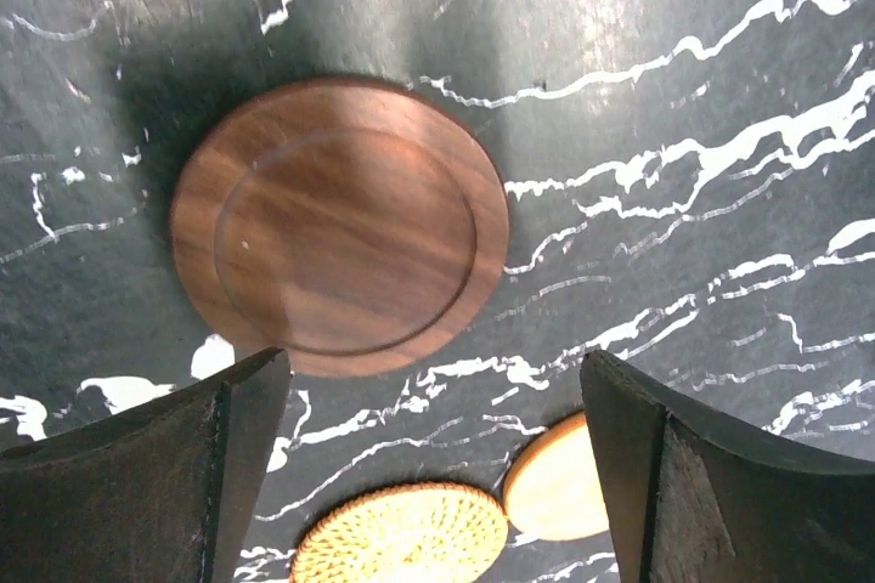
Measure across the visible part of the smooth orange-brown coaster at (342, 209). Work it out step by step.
Real size ≈ 8.8 cm
Edges: (188, 164), (493, 288)
Apparent size = √((493 - 188)² + (288 - 164)²) = 329 px
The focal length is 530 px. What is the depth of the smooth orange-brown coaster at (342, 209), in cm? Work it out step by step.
Distance = focal length · real size / apparent size = 530 · 8.8 / 329 = 14.2 cm
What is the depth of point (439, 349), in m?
0.179
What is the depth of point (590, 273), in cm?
17.7
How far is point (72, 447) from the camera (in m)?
0.077
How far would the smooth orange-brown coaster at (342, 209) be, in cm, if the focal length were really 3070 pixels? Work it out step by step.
Distance = focal length · real size / apparent size = 3070 · 8.8 / 329 = 82.1 cm
